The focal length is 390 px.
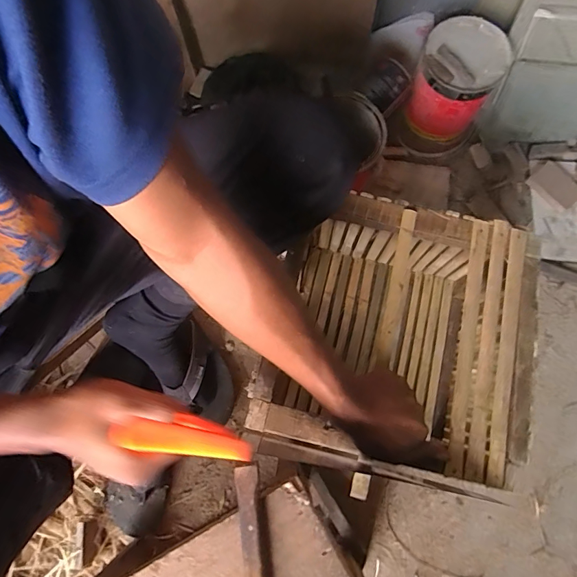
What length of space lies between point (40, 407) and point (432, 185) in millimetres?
755

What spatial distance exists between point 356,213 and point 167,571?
19.31 inches

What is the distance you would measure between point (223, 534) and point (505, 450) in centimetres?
33.9

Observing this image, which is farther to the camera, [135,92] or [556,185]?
[556,185]

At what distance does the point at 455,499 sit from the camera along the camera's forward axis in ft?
2.184

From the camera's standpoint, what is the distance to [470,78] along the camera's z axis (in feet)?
2.243

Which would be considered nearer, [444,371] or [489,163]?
[444,371]

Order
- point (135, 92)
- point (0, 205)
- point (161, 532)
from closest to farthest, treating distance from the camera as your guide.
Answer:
point (135, 92) < point (0, 205) < point (161, 532)

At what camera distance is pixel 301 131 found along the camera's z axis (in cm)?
36.2

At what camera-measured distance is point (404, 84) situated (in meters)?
0.731

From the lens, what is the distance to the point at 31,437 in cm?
29.7

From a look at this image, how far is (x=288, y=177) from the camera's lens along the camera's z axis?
0.375 m

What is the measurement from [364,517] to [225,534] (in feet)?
1.001

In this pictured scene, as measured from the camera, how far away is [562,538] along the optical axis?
654 mm

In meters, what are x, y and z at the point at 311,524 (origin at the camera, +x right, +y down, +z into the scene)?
(0.027, 0.280, 0.460)

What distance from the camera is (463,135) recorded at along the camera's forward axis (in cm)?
83.0

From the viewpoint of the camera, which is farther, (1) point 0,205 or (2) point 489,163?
(2) point 489,163

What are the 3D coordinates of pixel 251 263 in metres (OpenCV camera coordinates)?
(-0.028, -0.019, 0.291)

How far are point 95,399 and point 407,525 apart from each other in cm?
59.3

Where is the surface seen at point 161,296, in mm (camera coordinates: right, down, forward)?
(-182, 11, 555)

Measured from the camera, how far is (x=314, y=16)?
74.3cm

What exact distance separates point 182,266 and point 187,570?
15.08 inches

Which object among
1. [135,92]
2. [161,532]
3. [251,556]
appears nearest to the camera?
[135,92]
